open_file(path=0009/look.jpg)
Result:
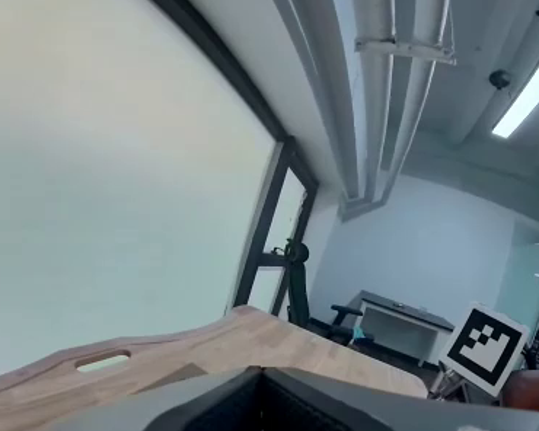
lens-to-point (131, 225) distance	0.7m
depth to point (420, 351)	2.3m
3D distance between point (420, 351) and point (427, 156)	2.8m
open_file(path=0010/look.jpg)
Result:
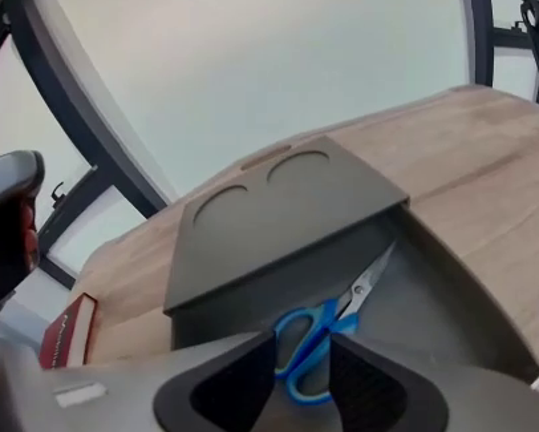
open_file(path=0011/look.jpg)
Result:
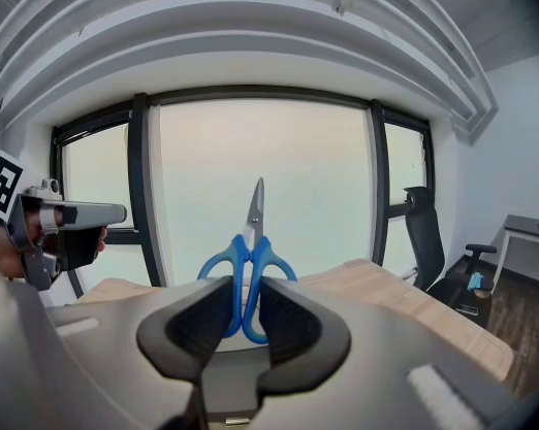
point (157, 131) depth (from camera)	0.7m
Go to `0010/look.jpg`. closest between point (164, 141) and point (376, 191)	point (376, 191)
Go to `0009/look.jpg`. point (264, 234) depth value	1.5m
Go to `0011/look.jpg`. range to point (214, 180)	0.9m
